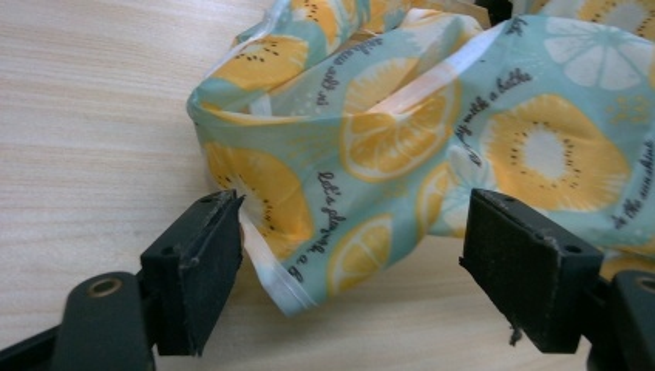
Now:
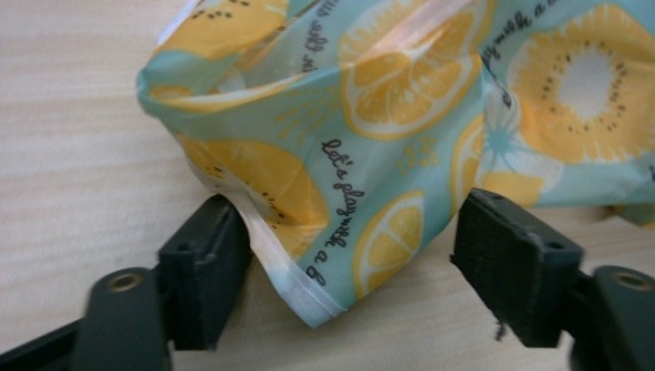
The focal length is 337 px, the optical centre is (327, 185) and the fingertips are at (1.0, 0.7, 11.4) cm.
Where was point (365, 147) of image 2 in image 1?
[352, 184]
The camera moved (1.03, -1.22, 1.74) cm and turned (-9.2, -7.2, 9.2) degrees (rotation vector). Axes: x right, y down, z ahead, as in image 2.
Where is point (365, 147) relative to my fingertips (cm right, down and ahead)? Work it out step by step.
Match in image 1: (352, 184)
Lens distortion: small
Corrected for the turn = (352, 184) rotated by (9.2, 7.2, -9.2) degrees = (391, 121)
Disparity in x = 391 − 365 = 26 px
Pixels from centre = 391 − 327 = 64 px
Depth = (focal length × move right − pixels from centre × move ahead) / disparity = (337 × 1.03 − 64 × 1.74) / 26 = (347.11 − 111.36) / 26 = 235.75 / 26 = 9.1 cm
Right of the camera = (x − centre x) × depth / focal length = (365 − 327) × 9.1 / 337 = 1.0 cm
Down from the camera = (y − centre y) × depth / focal length = (147 − 185) × 9.1 / 337 = -1.0 cm
From the fingertips = (right, down, depth) − fingertips = (1.0, -1.0, 9.1) − (1.0, 0.7, 11.4) = (0.0, -1.7, -2.3) cm
Between the fingers? no
